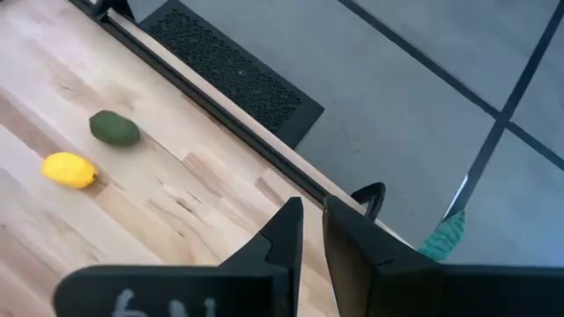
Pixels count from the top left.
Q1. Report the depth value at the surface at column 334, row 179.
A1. 143.9 centimetres

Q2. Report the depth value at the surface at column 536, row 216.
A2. 160.3 centimetres

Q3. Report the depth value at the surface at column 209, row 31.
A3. 88.0 centimetres

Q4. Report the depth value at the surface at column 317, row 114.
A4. 86.1 centimetres

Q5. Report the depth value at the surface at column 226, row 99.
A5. 51.4 centimetres

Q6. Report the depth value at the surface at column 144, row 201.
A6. 44.7 centimetres

